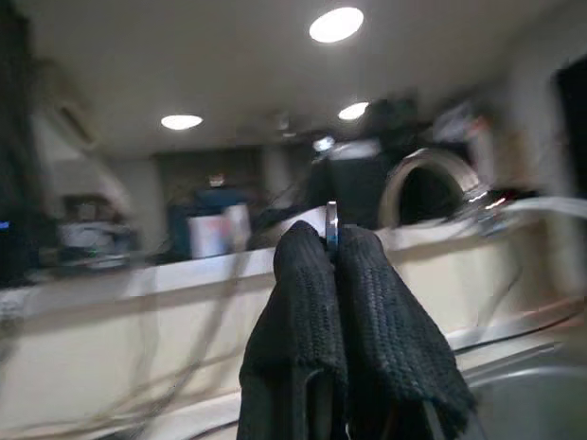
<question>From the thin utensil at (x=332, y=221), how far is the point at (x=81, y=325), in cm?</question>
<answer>52.9</answer>
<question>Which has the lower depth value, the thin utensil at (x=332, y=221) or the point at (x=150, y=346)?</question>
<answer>thin utensil at (x=332, y=221)</answer>
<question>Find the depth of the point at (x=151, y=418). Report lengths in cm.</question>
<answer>51.8</answer>
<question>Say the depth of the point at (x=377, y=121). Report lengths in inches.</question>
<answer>33.3</answer>
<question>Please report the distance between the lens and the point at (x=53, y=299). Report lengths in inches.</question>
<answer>19.2</answer>
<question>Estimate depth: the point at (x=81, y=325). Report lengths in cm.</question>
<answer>51.2</answer>
